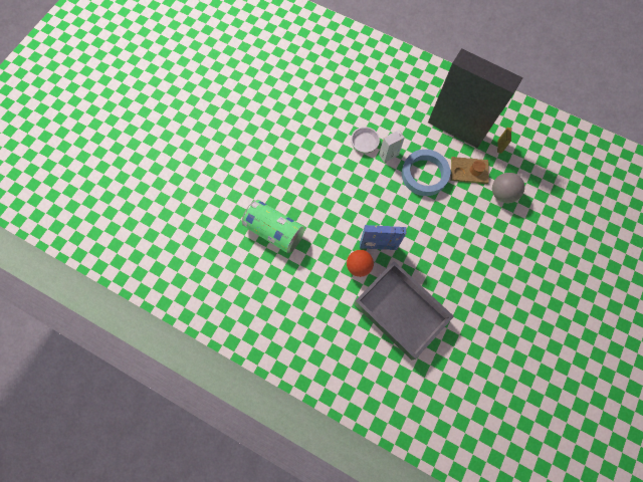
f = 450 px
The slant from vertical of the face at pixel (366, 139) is 89°.
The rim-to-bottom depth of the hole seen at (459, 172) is 7 millimetres.
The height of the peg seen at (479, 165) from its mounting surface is 22 millimetres.
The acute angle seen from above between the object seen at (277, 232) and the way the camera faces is 59°.
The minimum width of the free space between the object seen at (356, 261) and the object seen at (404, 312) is 20 millimetres.
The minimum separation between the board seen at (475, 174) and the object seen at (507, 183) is 14 millimetres.
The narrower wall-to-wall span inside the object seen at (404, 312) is 103 millimetres.
